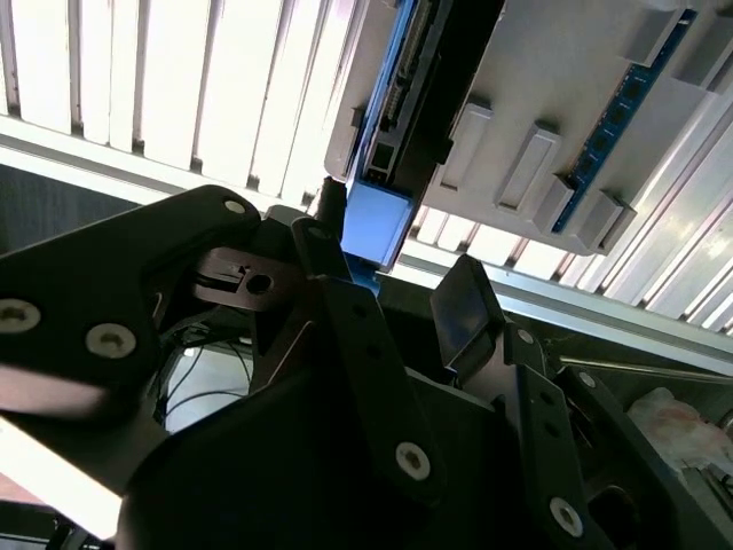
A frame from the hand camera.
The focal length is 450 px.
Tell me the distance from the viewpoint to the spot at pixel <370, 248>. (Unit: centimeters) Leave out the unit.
16.2
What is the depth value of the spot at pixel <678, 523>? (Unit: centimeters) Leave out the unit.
8.2
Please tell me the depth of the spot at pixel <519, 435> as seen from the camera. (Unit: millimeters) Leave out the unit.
82
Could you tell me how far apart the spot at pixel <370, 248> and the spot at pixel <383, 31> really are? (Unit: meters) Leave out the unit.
0.155
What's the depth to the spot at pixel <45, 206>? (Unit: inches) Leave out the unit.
45.9
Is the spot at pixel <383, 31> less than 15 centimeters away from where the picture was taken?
no
